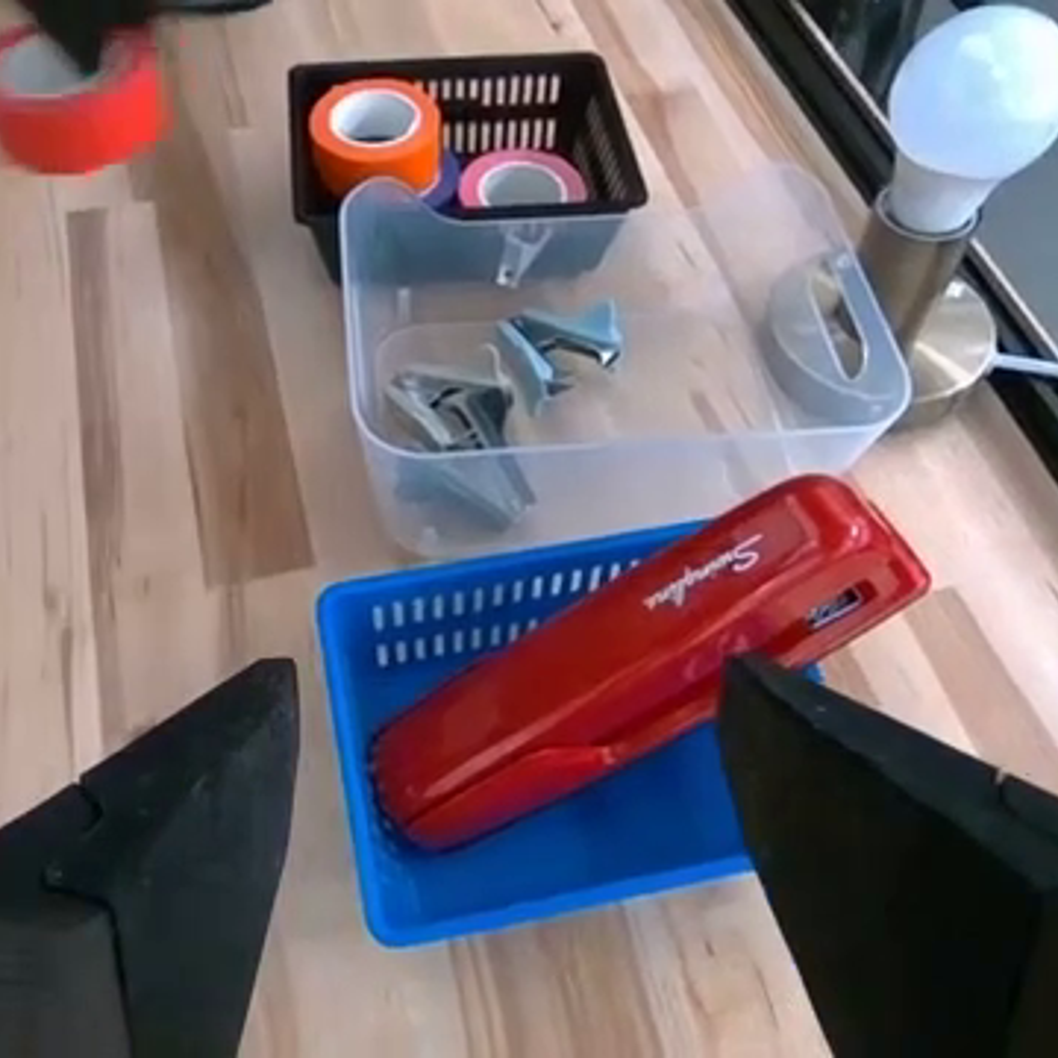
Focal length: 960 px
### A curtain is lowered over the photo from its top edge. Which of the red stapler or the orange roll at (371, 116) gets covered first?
the orange roll

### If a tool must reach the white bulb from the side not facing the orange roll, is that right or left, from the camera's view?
right

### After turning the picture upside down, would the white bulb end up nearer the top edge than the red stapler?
no

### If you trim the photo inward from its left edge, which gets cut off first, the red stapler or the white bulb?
the red stapler

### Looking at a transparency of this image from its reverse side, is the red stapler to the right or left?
left

